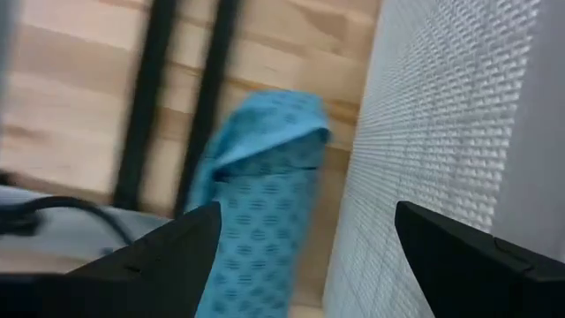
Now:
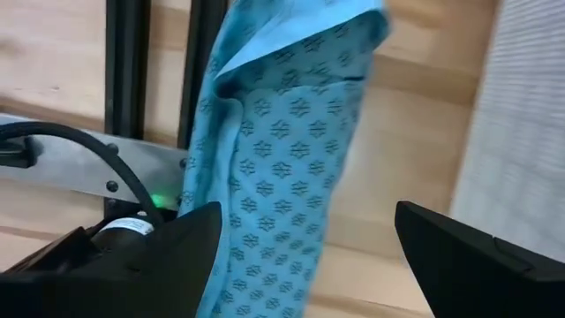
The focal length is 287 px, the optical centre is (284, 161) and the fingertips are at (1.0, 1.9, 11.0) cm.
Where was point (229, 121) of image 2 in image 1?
[216, 197]
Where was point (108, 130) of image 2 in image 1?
[110, 203]
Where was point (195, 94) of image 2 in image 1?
[188, 175]
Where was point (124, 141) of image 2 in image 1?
[123, 212]
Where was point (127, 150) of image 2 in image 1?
[125, 220]
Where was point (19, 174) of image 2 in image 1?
[25, 241]
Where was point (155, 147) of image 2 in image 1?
[150, 217]
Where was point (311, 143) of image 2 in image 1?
[280, 215]
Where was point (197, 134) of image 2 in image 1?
[191, 207]
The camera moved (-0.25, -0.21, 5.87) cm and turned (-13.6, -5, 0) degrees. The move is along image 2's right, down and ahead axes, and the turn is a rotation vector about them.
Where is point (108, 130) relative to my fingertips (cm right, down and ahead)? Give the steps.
Same point in image 1: (110, 203)
Lens distortion: small
Without the rotation = (110, 203) rotated by (13.6, 5, 0) degrees = (144, 134)
Parallax in x = 144 - 108 = 36 px
Pixels from centre = 144 - 284 = -140 px
Depth = (focal length * move right - pixels from centre * move ahead) / parallax = (287 * (-0.25) - (-140) * 5.87) / 36 = (-71.75 - (-821.8)) / 36 = 750.05 / 36 = 20.8 cm
Right of the camera ≈ -13.0 cm
Down from the camera ≈ -2.3 cm
Offset = (right, down, depth) - fingertips = (-13.0, -2.3, 20.8) - (1.0, 1.9, 11.0) = (-14.0, -4.2, 9.8) cm
Between the fingers? no
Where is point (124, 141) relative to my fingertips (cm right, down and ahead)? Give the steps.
Same point in image 1: (123, 212)
Lens distortion: small
Without the rotation = (123, 212) rotated by (13.6, 5, 0) degrees = (156, 143)
Parallax in x = 156 - 124 = 32 px
Pixels from centre = 156 - 284 = -128 px
Depth = (focal length * move right - pixels from centre * move ahead) / parallax = (287 * (-0.25) - (-128) * 5.87) / 32 = (-71.75 - (-751.36)) / 32 = 679.61 / 32 = 21.2 cm
Right of the camera = (x - centre x) * depth / focal length = (124 - 284) * 21.2 / 287 = -11.8 cm
Down from the camera = (y - centre y) * depth / focal length = (141 - 161) * 21.2 / 287 = -1.5 cm
Offset = (right, down, depth) - fingertips = (-11.8, -1.5, 21.2) - (1.0, 1.9, 11.0) = (-12.8, -3.4, 10.2) cm
Between the fingers? no
